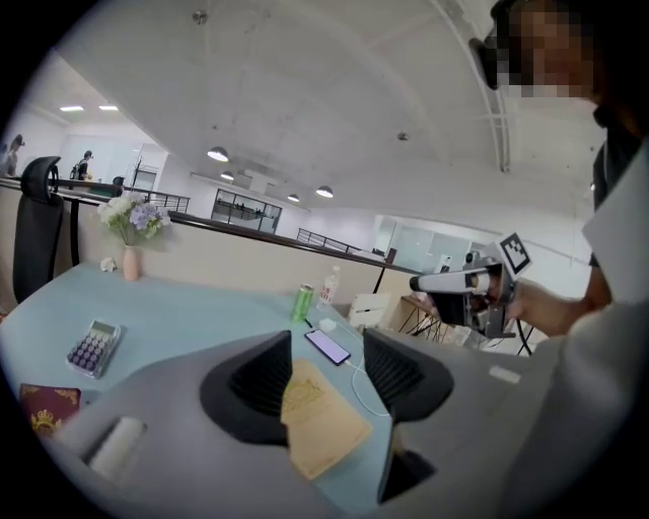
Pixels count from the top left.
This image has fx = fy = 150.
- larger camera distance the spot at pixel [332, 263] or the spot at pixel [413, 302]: The spot at pixel [413, 302]
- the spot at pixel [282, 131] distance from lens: 316 centimeters
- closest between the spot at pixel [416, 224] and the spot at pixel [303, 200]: The spot at pixel [416, 224]
